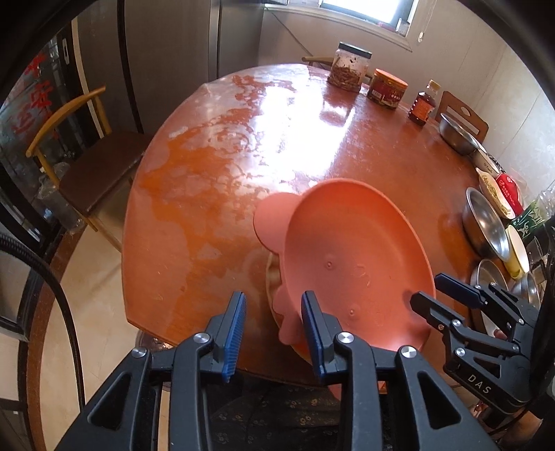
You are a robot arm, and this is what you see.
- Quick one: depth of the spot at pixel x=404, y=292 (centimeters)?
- 15.7 cm from the camera.
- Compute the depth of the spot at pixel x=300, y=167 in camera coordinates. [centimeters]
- Close to 24.1 cm.
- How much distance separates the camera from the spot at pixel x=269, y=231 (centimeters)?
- I'd estimate 13.4 cm.
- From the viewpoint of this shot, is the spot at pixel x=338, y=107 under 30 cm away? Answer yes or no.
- no
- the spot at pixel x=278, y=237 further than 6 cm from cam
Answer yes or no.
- yes
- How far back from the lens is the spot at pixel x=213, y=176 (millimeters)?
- Its depth is about 215 mm.
